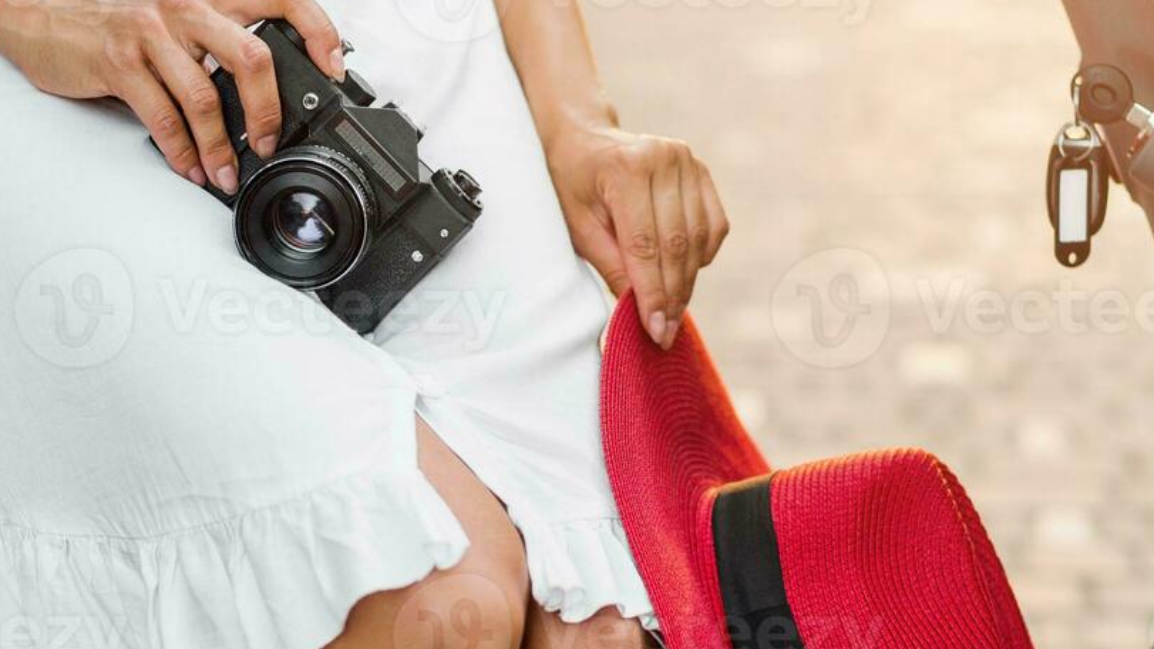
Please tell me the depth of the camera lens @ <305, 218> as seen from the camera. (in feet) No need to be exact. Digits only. 4
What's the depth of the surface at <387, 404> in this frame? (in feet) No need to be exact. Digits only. 4
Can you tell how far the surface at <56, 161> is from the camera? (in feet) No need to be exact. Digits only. 4
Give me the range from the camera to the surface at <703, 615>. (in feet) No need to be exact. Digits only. 4
